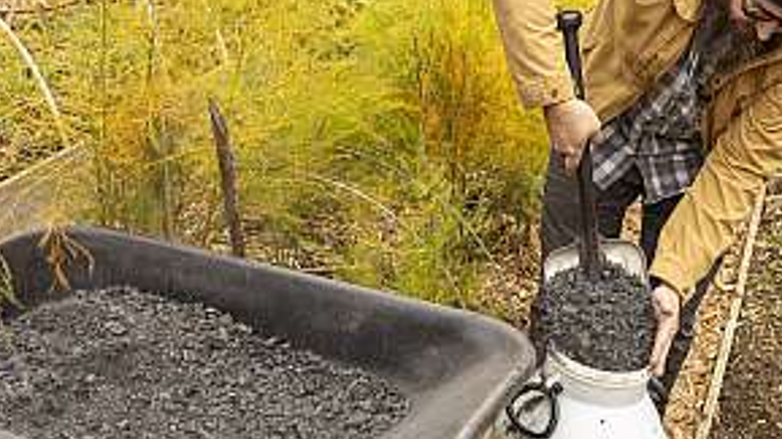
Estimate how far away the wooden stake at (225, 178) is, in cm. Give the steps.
Edges: (216, 101), (239, 257)
Real span ≈ 32.7 cm
Span in the image = √((239 − 216)² + (257 − 101)²) = 158 px
Focal length ≈ 1200 px
Distance from the camera = focal length × real span ÷ span in the image = 1200 × 32.7 ÷ 158 = 248.4 cm
